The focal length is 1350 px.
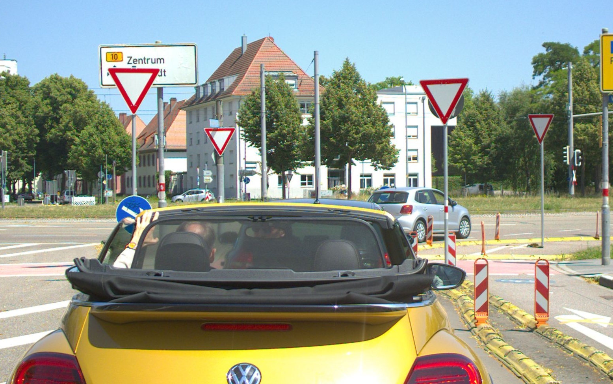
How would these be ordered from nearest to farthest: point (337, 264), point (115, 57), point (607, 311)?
point (337, 264) → point (607, 311) → point (115, 57)

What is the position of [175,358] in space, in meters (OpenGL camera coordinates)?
(-0.44, -0.55, -4.52)

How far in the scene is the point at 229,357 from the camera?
14.7ft

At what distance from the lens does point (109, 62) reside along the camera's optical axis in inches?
985

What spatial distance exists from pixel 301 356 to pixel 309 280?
122cm

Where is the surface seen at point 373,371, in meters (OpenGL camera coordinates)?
(0.22, -0.59, -4.46)

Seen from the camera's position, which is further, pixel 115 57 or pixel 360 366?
pixel 115 57

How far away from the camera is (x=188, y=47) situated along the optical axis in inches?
1008

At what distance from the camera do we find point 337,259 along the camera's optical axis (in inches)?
225

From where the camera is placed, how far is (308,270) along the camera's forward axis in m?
5.70

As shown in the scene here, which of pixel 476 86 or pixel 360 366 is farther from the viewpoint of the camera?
pixel 476 86

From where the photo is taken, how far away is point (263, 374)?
14.5 ft

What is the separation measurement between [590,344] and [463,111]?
8.98 metres

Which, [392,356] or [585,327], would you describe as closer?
[392,356]

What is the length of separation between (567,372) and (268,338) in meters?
7.25

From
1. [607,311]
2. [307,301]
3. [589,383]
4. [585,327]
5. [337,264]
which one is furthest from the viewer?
[607,311]

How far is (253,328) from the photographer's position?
445cm

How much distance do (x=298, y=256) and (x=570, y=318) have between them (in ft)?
35.4

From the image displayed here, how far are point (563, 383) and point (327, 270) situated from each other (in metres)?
5.13

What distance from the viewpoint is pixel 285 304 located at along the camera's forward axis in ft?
15.5

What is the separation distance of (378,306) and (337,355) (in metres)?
0.37

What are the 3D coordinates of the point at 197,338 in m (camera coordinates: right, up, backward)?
(-0.37, -0.49, -4.54)

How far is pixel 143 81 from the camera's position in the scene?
839 inches
